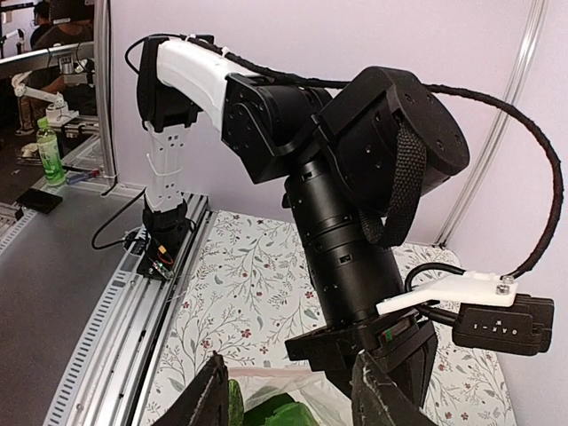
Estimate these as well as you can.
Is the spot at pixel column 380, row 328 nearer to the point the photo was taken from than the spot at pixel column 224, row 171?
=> yes
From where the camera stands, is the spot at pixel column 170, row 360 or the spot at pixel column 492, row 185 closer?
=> The spot at pixel column 170, row 360 is in front.
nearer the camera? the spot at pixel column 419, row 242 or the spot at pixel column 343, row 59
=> The spot at pixel column 343, row 59.
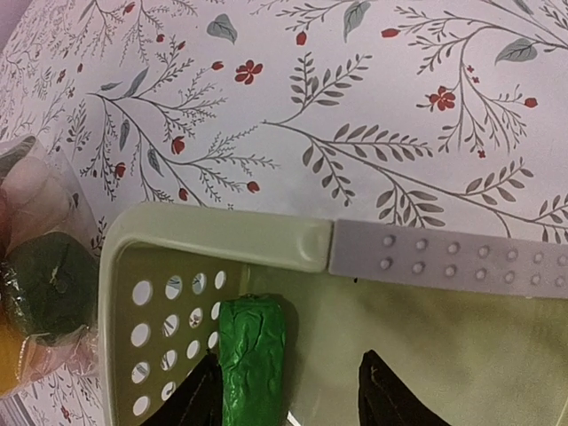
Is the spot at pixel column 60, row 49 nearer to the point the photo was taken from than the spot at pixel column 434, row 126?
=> no
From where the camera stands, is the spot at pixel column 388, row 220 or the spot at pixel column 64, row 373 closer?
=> The spot at pixel column 388, row 220 is in front.
